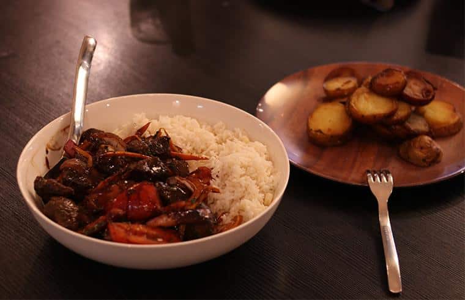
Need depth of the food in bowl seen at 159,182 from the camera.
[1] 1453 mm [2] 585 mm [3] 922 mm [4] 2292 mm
[2] 585 mm
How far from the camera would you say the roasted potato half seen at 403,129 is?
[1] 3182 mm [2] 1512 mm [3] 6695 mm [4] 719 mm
[4] 719 mm
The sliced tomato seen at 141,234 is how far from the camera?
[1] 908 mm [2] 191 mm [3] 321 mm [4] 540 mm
[4] 540 mm
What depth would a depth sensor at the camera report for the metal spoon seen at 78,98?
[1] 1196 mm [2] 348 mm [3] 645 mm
[3] 645 mm
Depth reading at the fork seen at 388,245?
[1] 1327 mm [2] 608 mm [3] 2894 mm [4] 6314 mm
[2] 608 mm
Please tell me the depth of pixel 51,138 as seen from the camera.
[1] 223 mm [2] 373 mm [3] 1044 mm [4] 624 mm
[4] 624 mm
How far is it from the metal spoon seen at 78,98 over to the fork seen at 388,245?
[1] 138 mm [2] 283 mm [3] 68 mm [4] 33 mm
[2] 283 mm
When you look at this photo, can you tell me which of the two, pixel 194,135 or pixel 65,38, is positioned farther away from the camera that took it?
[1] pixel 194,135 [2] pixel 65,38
[2] pixel 65,38
